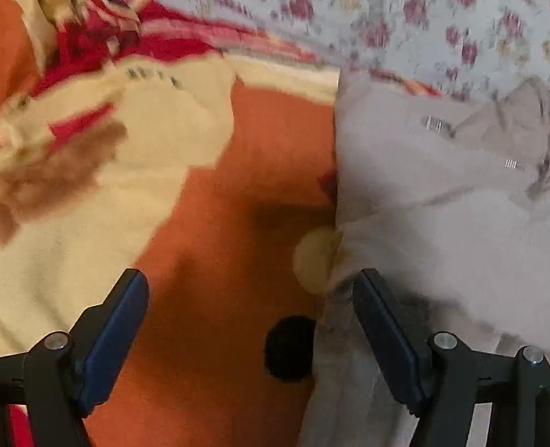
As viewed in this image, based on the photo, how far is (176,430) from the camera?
0.411ft

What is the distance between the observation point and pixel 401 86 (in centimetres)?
28.4

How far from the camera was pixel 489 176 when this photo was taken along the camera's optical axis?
226 millimetres

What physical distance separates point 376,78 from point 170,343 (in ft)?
0.930

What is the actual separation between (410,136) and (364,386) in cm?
17.0

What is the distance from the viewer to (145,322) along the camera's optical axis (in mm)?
148

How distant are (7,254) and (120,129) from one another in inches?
4.29

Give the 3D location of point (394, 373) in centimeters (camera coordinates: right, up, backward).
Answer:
(3.2, -4.1, -8.0)

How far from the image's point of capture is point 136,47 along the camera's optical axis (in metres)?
0.269

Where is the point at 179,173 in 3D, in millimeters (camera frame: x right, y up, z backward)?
(-56, 29, -188)

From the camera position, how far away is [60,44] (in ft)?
0.740

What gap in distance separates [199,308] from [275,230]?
5.9 centimetres

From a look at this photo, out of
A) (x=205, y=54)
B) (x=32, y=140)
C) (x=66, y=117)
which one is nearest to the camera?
(x=32, y=140)

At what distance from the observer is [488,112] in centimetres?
26.4

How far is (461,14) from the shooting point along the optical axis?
23.7cm

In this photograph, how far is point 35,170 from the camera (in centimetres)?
17.3

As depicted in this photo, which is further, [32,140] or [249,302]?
[32,140]

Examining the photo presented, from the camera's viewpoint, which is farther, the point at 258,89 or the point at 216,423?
the point at 258,89

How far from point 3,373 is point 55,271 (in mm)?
104

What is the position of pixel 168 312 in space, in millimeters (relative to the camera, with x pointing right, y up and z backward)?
(-51, -44, -153)

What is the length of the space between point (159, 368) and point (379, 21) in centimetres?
31.9

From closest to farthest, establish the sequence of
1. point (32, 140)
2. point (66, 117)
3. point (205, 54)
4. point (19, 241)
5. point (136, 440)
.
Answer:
1. point (136, 440)
2. point (19, 241)
3. point (32, 140)
4. point (66, 117)
5. point (205, 54)

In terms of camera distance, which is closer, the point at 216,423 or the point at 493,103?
the point at 216,423
